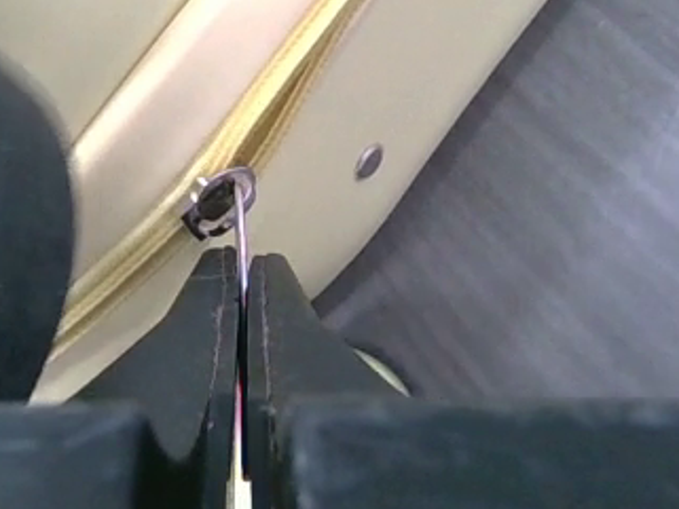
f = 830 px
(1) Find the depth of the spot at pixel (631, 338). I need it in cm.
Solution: ~22.1 cm
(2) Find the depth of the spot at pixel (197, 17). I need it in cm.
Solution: ~12.3 cm
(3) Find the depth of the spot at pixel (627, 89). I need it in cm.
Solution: ~24.4 cm
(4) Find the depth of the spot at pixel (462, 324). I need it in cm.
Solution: ~23.8 cm
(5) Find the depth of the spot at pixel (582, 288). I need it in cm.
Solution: ~23.0 cm
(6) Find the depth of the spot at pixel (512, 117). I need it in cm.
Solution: ~25.4 cm
